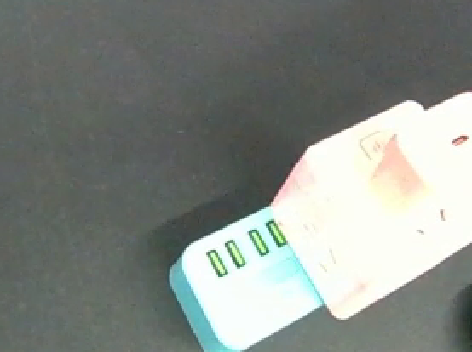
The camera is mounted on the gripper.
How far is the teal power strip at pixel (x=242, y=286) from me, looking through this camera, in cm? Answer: About 28.9cm
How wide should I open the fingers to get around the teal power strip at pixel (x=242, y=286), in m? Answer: About 0.055m
